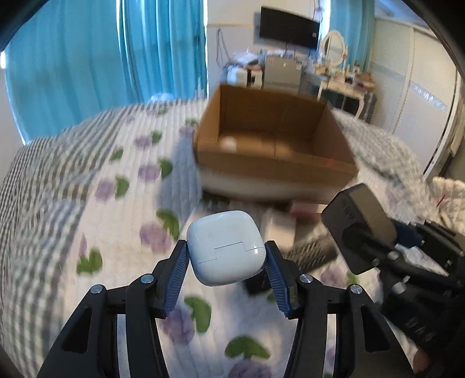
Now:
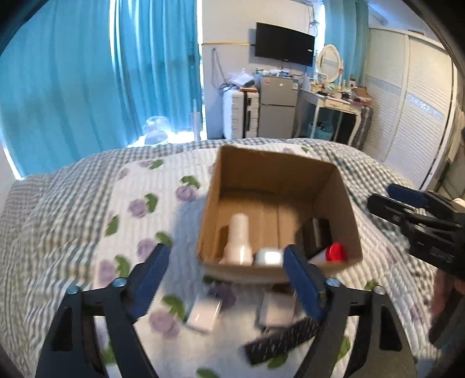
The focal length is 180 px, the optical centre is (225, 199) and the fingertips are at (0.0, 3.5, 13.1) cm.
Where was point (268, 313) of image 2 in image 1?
[267, 229]
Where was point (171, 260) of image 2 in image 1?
[171, 179]
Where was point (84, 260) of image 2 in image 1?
[84, 182]
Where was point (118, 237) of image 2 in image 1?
[121, 162]
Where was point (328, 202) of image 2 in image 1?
[322, 139]
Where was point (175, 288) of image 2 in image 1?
[171, 205]
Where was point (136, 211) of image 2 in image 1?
[140, 143]
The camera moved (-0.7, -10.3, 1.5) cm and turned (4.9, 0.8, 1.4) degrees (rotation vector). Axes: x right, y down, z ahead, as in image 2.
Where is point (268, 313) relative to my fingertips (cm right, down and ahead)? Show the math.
Match in image 1: (267, 229)
Lens distortion: too large to triangulate
Depth: about 21.2 cm
Right of the camera: about 6.1 cm
Down from the camera: about 16.2 cm
Offset = (right, down, depth) - fingertips = (6.1, 16.2, 21.2) - (0.0, 3.5, 13.1) = (6.1, 12.7, 8.1) cm
If I closed now, would that point be between the fingertips? no
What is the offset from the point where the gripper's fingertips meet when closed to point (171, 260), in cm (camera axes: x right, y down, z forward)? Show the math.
Match in image 1: (171, 179)
Lens distortion: too large to triangulate
Depth: about 26.5 cm
Right of the camera: about -8.6 cm
Down from the camera: about 9.8 cm
Offset = (right, down, depth) - fingertips = (-8.6, 9.8, 26.5) - (0.0, 3.5, 13.1) = (-8.6, 6.3, 13.4) cm
If I closed now, would that point be between the fingertips? no
